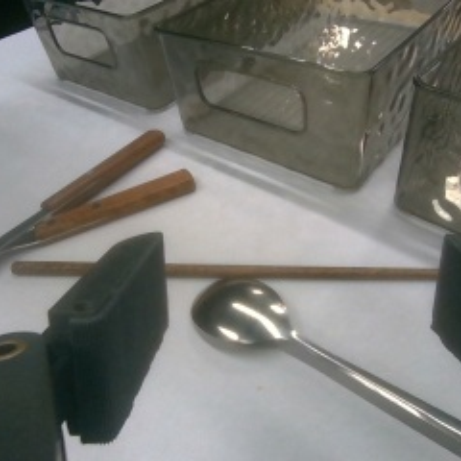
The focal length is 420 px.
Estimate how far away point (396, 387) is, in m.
0.173
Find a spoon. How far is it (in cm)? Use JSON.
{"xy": [239, 308], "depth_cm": 20.5}
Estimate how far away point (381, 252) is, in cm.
22.2
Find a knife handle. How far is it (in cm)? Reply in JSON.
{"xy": [81, 191], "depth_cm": 26.6}
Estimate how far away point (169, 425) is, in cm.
17.1
